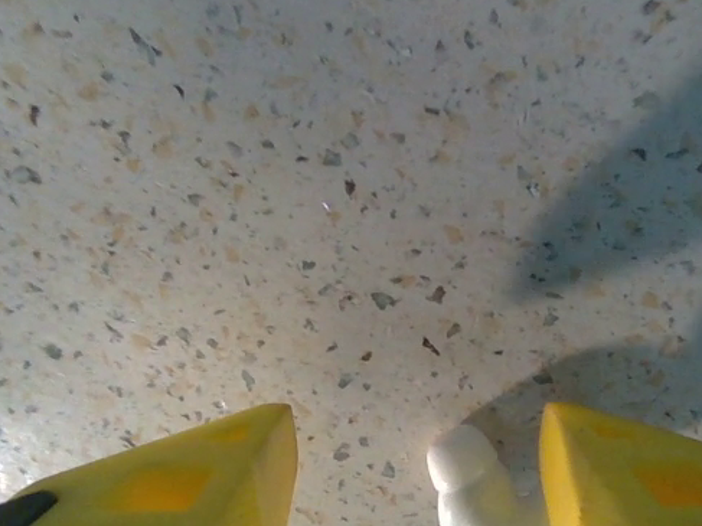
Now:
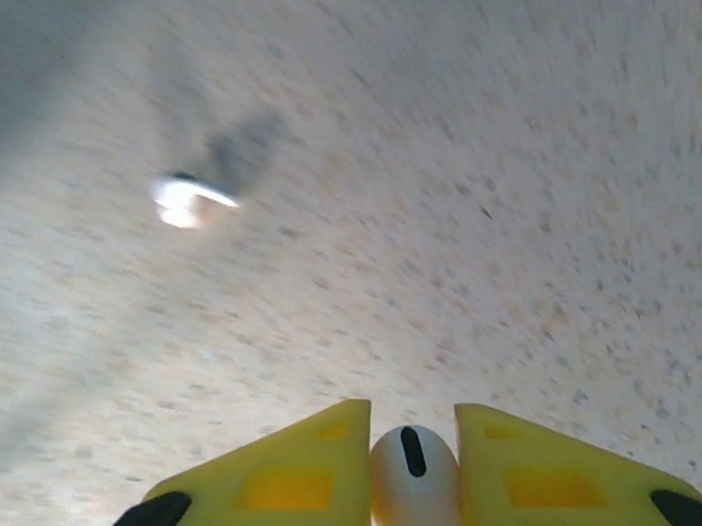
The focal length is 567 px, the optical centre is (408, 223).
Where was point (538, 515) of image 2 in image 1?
on the gripper
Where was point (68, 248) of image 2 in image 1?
out of view
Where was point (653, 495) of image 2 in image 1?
on the gripper
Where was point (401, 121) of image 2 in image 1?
[245, 151]
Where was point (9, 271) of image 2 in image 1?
out of view
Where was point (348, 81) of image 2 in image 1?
[115, 48]
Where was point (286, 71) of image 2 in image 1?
out of view
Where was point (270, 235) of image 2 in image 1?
[16, 353]
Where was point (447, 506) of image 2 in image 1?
moved
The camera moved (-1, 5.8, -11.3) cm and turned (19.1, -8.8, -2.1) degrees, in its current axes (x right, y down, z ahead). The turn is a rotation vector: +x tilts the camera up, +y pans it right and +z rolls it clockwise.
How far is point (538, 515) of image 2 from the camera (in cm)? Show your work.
Same point in image 1: it moves with the camera, so can't triangulate
Depth: about 5.9 cm
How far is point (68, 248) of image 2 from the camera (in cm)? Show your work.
Same point in image 1: out of view, so can't triangulate
Depth: about 25.6 cm
